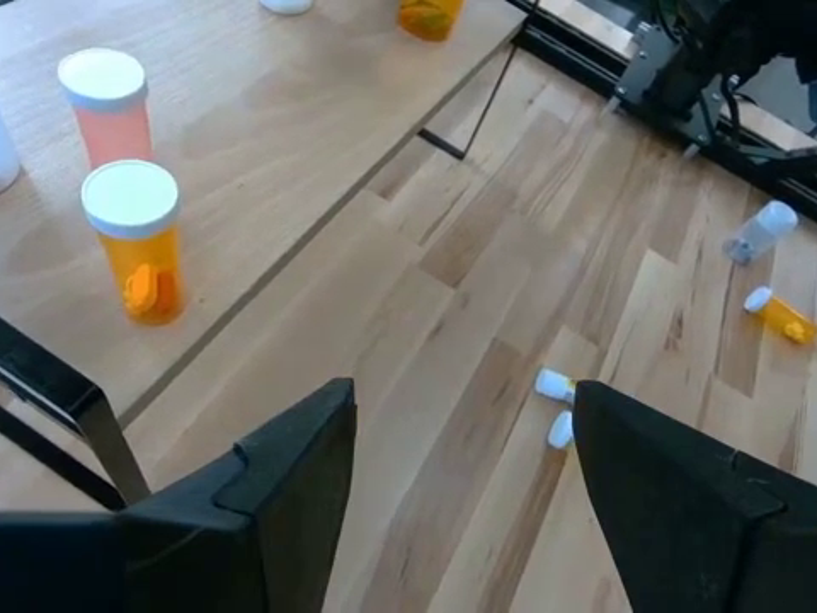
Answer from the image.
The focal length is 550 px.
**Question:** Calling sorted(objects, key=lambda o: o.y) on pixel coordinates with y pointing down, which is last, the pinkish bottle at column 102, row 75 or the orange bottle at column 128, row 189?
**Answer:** The orange bottle

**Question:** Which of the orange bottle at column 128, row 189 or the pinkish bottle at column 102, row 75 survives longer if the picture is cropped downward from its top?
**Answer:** The orange bottle

